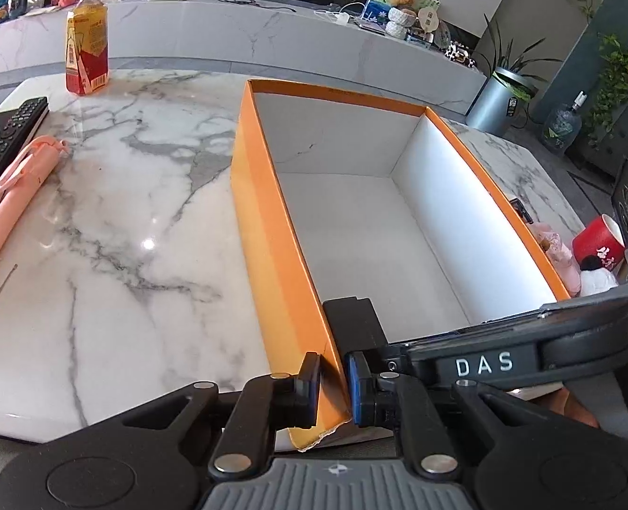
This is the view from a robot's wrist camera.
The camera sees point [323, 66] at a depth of 166.1 centimeters.
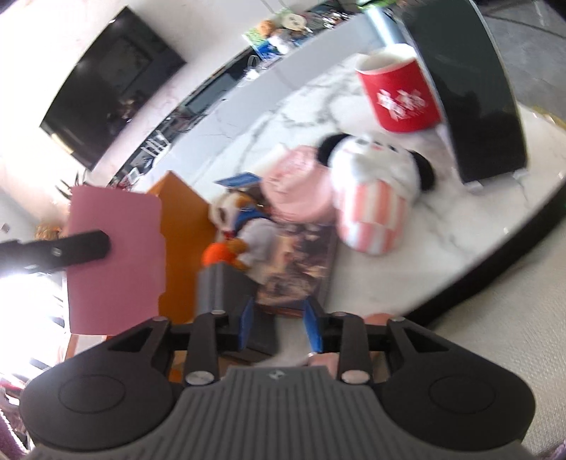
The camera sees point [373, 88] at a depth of 25.6 centimeters.
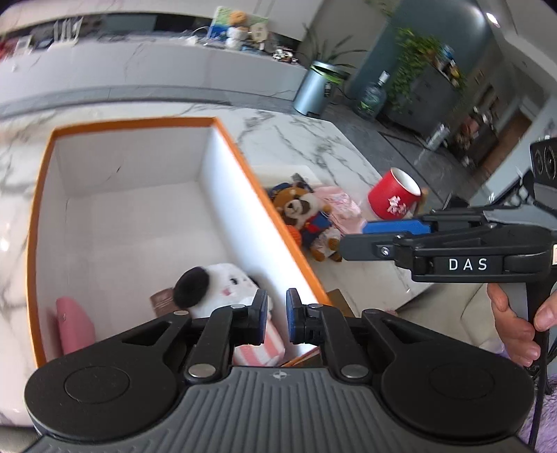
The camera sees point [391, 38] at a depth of 190.9 centimeters.
